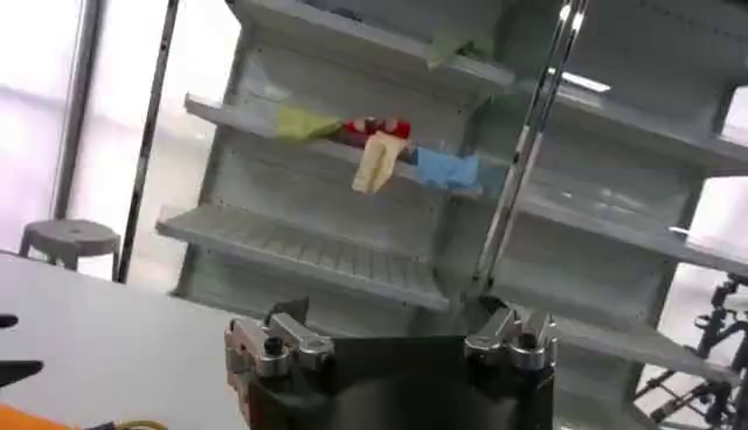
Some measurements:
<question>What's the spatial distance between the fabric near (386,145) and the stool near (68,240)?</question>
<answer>4.0ft</answer>
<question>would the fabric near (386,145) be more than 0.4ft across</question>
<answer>No</answer>
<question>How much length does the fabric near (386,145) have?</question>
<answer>0.6ft</answer>
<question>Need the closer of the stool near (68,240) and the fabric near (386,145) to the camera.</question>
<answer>The fabric</answer>
